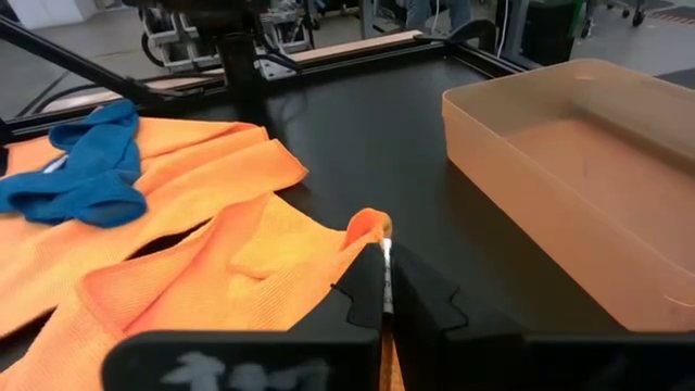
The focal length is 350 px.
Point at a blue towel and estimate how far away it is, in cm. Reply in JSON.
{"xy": [85, 191], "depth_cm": 32.0}
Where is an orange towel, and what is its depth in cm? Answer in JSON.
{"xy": [213, 163], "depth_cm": 36.7}
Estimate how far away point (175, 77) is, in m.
0.60
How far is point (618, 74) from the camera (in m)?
0.35
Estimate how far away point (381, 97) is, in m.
0.50
